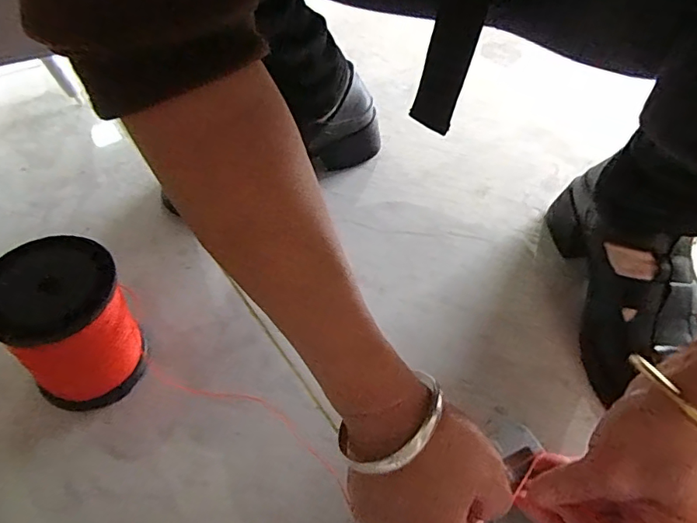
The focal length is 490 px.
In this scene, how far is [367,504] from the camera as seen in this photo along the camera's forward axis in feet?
0.86

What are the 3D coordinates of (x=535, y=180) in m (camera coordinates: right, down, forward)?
(0.211, -0.091, 0.571)

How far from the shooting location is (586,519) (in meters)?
0.28

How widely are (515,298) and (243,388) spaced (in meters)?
0.26

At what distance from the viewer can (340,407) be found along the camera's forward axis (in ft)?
0.87

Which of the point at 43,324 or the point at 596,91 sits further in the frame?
the point at 596,91

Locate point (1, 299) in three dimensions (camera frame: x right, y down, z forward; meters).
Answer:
(-0.224, 0.025, 0.302)

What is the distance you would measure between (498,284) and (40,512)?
0.41 metres

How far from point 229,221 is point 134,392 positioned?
230mm

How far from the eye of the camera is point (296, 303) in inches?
9.42

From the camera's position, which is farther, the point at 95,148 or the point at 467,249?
the point at 95,148

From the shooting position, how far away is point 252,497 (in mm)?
335

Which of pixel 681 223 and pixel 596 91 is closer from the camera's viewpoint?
pixel 681 223

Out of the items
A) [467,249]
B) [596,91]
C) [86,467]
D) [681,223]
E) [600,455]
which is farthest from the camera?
[596,91]

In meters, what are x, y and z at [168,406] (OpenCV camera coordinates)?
(-0.139, 0.112, 0.367)

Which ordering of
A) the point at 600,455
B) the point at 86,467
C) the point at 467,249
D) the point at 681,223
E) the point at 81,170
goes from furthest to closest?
the point at 81,170
the point at 467,249
the point at 681,223
the point at 86,467
the point at 600,455

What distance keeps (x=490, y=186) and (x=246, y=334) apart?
31.0 cm

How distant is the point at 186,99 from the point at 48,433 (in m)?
0.30

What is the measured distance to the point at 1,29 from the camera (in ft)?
1.58

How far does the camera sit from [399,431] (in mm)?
246

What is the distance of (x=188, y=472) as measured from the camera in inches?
13.34

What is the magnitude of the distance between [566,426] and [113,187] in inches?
19.76

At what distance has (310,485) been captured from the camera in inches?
13.45
